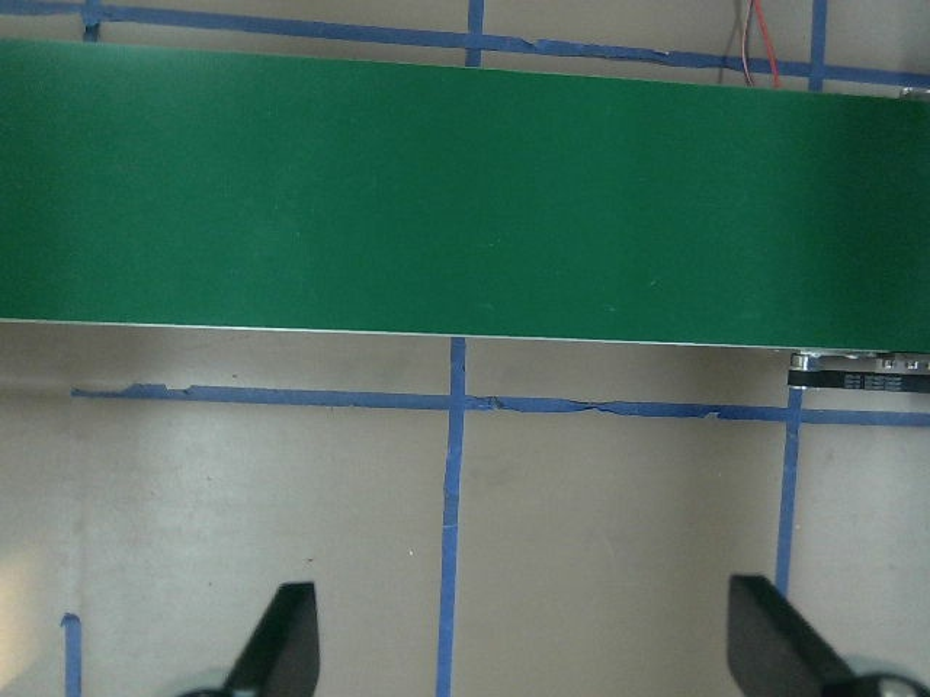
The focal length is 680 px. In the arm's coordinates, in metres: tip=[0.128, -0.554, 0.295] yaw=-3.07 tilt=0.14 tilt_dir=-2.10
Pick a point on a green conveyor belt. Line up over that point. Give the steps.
Green conveyor belt: at (465, 190)
Going straight down, the gripper lands at: (452, 437)
Gap right in the image ≈ 0.006 m
Gap up in the image ≈ 0.148 m
Image right, in the arm's axes = (cos(yaw), sin(yaw)) = (cos(-3.07), sin(-3.07)) = (-0.997, -0.072)
Image up, in the arm's axes = (-sin(yaw), cos(yaw)) = (0.072, -0.997)
Move = gap right * image right + gap up * image up = 0.006 * (-0.997, -0.072) + 0.148 * (0.072, -0.997) = (0.005, -0.148) m
Goal = tip + move = (0.128, -0.554) + (0.005, -0.148) = (0.133, -0.702) m
Length of the move = sqrt(0.005^2 + (-0.148)^2) = 0.148 m
Lined up before the move (within 0.02 m)? 0.148 >= 0.02, so no
